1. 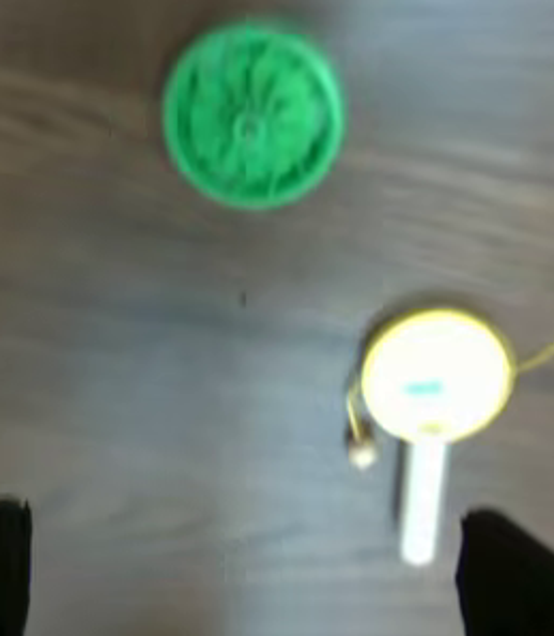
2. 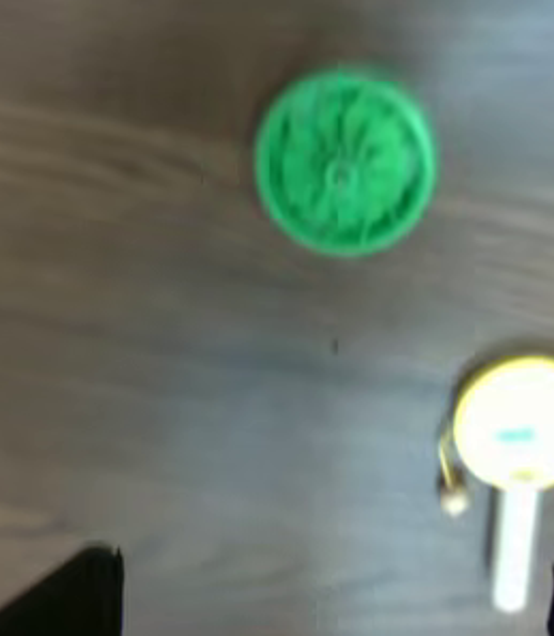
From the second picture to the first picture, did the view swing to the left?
no

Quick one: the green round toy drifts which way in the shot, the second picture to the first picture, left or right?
left

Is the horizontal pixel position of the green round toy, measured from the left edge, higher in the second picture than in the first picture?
yes

